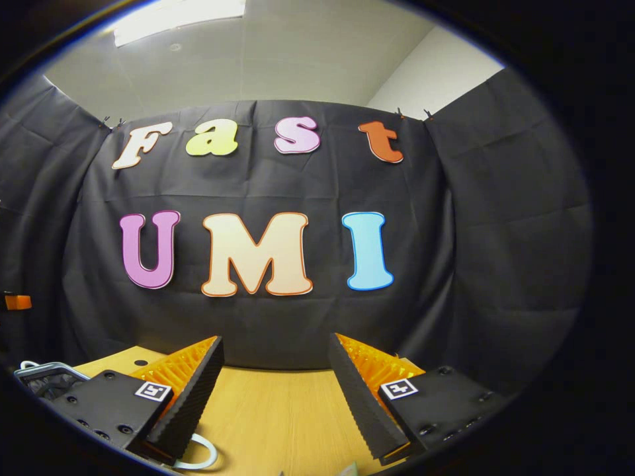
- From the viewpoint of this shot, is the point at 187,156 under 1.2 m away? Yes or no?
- yes
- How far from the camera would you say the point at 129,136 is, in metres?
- 0.642 m
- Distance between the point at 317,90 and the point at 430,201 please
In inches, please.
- 74.8 in
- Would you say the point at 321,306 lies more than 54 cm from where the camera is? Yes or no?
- yes
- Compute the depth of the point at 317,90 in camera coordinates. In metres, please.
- 1.775 m
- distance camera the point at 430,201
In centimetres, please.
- 84.6 cm
